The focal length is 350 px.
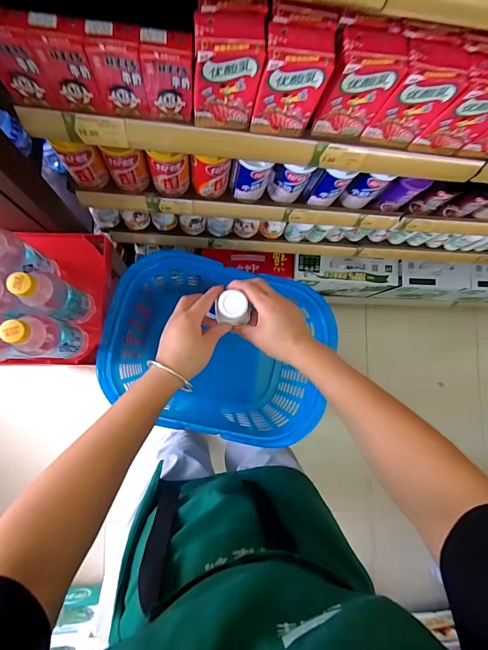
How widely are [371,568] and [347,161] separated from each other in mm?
1038

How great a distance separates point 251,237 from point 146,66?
0.502 m

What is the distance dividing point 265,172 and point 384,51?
8.99 inches

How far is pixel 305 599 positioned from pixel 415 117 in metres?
0.489

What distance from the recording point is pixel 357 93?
0.376 metres

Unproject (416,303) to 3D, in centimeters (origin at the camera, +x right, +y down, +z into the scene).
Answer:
(71.5, -9.0, 145.2)

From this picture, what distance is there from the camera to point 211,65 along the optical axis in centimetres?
33.6

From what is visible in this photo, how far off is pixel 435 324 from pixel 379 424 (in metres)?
1.278

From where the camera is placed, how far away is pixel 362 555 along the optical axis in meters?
0.979

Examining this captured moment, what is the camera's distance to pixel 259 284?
477 mm

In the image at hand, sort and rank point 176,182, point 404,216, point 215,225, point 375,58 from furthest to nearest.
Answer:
1. point 215,225
2. point 404,216
3. point 176,182
4. point 375,58

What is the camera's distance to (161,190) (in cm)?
60.3

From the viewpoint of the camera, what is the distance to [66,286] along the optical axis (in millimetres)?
519

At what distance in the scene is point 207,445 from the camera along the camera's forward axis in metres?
1.191

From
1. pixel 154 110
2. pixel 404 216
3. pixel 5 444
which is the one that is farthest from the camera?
pixel 5 444

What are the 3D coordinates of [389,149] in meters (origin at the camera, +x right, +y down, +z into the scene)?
(0.189, -0.228, 0.453)

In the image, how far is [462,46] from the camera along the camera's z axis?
353mm

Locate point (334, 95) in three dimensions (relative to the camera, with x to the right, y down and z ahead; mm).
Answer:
(98, -247, 376)

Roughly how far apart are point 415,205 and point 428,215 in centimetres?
5.6

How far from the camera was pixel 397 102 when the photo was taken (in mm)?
381

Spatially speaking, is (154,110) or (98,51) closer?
(98,51)

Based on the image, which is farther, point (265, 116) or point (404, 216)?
point (404, 216)

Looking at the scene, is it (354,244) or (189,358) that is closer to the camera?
(189,358)
